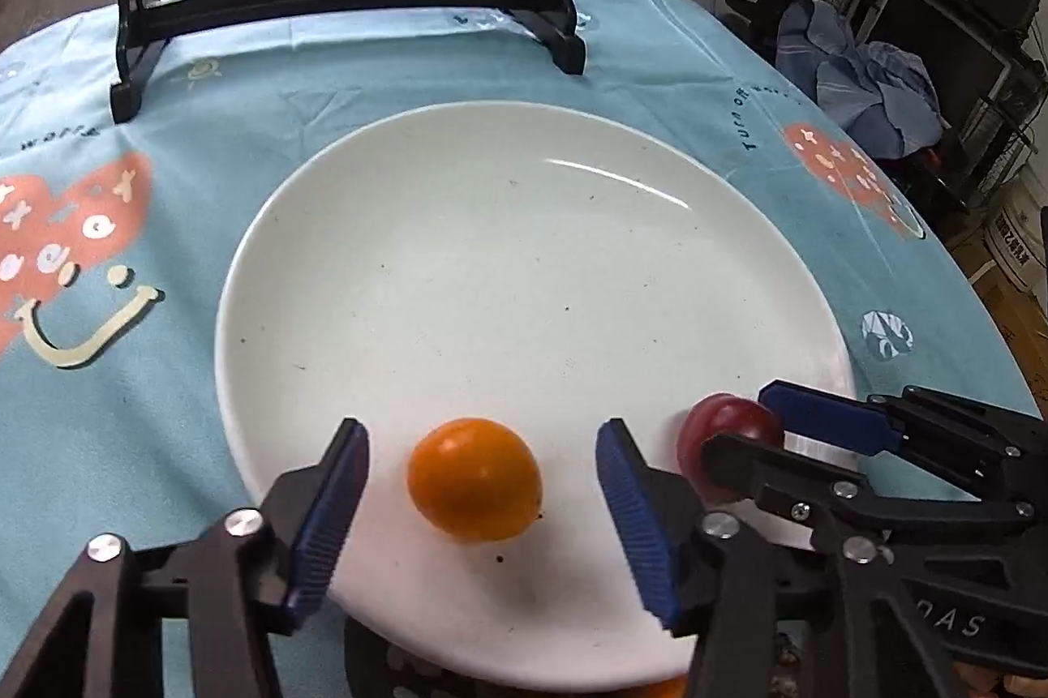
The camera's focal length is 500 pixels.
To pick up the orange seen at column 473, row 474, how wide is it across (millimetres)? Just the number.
37

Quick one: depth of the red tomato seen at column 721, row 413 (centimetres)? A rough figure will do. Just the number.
16

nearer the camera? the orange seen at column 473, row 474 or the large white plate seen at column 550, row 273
orange

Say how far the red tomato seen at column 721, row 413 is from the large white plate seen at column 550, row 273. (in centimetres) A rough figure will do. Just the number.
10

